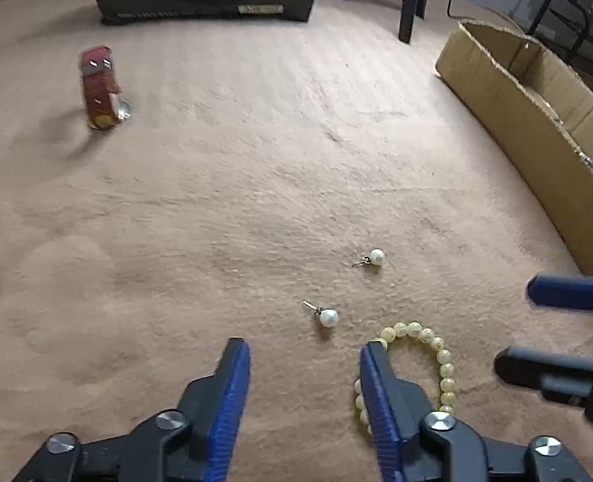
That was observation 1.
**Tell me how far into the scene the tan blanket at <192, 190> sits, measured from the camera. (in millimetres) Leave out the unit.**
210

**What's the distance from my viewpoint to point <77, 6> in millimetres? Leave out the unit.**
333

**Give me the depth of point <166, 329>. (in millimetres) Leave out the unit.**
165

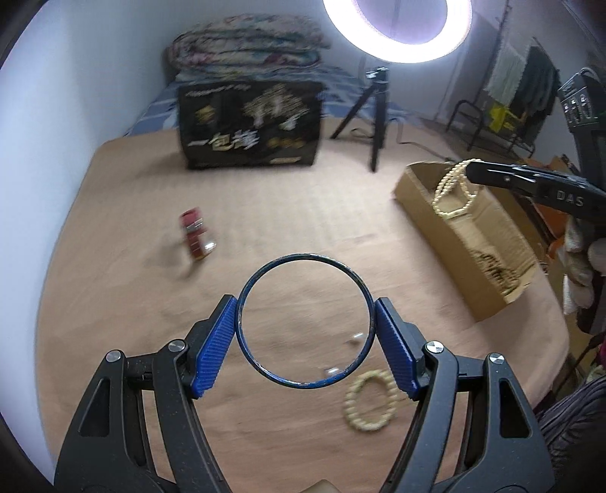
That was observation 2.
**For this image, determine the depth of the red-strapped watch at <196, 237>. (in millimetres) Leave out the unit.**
228

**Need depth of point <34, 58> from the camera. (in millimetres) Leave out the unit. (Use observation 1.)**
266

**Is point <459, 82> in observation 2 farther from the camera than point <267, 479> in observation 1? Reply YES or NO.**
YES

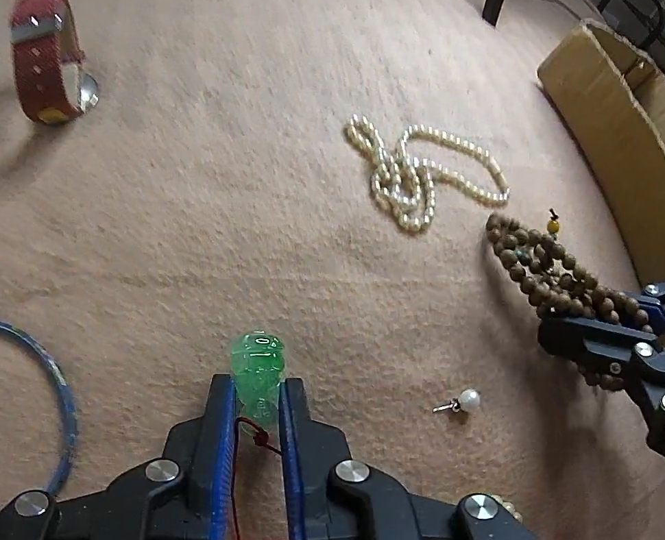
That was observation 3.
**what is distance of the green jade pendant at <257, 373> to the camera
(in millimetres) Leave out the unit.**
115

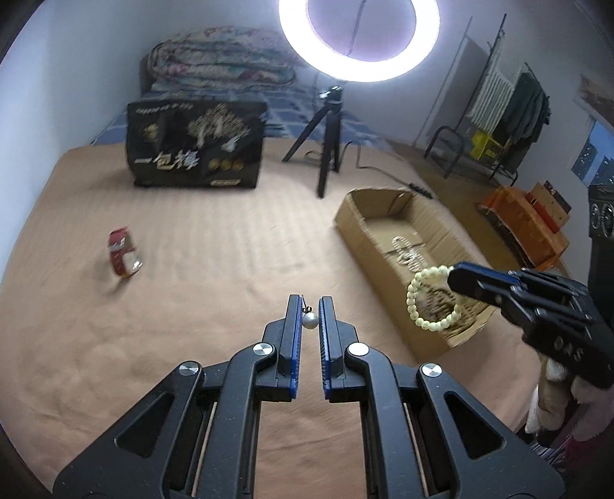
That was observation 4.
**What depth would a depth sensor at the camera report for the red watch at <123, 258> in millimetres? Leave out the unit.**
205

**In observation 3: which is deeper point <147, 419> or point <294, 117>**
point <294, 117>

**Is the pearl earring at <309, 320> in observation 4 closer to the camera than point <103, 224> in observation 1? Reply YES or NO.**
YES

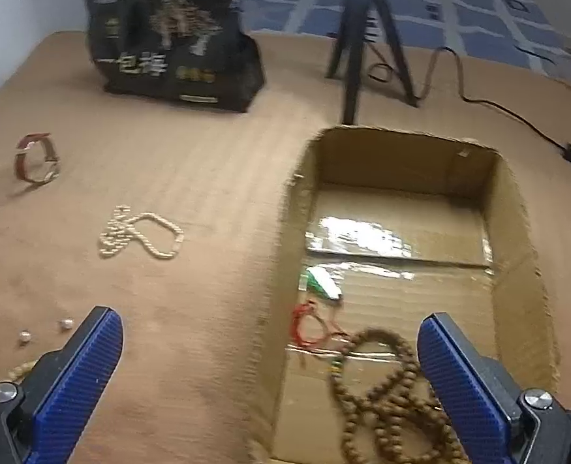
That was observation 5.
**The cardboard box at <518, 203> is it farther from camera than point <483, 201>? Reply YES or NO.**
NO

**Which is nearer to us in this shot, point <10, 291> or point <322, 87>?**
point <10, 291>

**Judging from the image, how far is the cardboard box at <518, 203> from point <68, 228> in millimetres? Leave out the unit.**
398

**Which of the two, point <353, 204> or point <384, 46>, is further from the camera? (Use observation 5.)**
point <384, 46>

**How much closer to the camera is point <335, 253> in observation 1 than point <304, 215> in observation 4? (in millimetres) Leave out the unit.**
181

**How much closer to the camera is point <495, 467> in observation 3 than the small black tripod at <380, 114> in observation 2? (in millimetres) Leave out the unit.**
229

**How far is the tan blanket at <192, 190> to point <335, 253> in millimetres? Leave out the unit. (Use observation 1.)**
90

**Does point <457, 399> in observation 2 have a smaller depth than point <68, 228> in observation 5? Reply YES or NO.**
YES

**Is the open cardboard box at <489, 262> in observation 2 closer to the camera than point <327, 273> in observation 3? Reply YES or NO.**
NO

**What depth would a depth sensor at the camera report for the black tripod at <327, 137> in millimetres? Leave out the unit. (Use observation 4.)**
392

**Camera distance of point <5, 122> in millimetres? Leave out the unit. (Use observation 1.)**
217

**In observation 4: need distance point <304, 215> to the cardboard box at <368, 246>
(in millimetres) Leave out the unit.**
129

